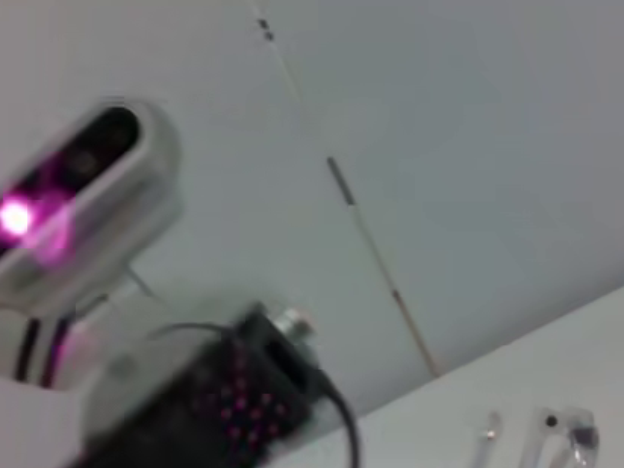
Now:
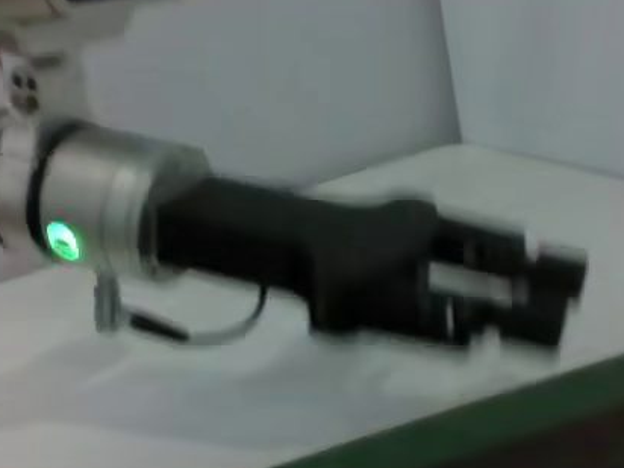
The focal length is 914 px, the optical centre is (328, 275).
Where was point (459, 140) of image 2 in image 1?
out of view
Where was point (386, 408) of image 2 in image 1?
out of view
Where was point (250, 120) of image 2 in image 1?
[605, 201]
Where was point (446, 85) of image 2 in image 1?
out of view
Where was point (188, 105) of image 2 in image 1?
[538, 201]
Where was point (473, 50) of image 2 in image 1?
out of view
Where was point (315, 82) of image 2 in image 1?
out of view
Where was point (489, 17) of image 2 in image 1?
out of view
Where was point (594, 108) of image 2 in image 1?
out of view
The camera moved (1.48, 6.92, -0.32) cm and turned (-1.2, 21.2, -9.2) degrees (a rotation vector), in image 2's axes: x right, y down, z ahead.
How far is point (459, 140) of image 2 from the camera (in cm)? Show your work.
Match in image 1: out of view, so can't triangulate
Depth by eye ≈ 86.4 cm
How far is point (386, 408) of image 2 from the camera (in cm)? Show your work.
Match in image 1: out of view, so can't triangulate
Depth by eye ≈ 43.0 cm
